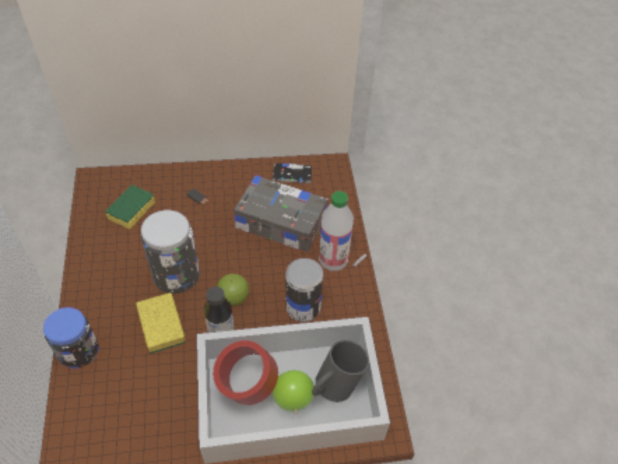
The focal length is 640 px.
Estimate the real-world distance between the bottle at pixel (336, 232) and the can at pixel (304, 290). [mm] Just the number. 136
What depth does the camera see the point at (322, 408) at (mm)? Just the number. 1106
If I'm looking through this camera, how far away is the bottle at pixel (336, 232) (mm)? Just the number. 1195
How much distance lies between the sponge at pixel (160, 323) and the point at (260, 415), point to point (mm)? Just the number. 252
The point at (260, 415): less than 2000 millimeters from camera? yes
What distance separates the can at pixel (304, 290) from the camera (mm)? Just the number. 1126
